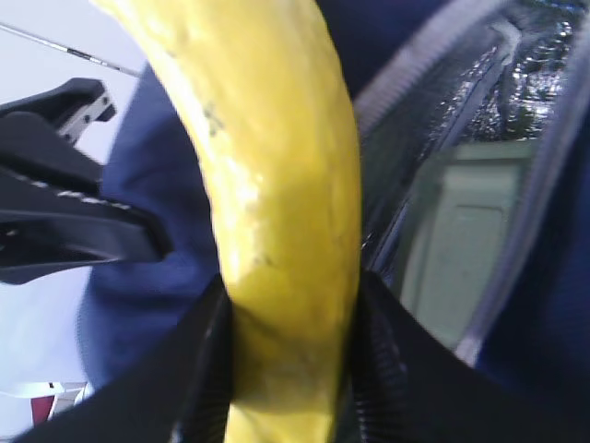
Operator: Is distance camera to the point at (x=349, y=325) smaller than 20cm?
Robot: yes
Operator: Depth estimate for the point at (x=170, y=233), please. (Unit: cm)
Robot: about 17.7cm
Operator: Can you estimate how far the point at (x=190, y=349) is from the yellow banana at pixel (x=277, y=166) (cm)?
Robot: about 3.6cm
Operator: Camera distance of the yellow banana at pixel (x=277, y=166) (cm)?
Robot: about 8.2cm
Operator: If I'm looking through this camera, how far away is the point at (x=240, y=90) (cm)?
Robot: about 7.9cm
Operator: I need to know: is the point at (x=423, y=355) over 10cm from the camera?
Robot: no
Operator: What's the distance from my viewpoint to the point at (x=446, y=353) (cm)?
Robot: about 7.9cm
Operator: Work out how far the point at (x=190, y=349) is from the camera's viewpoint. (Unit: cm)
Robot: about 8.1cm
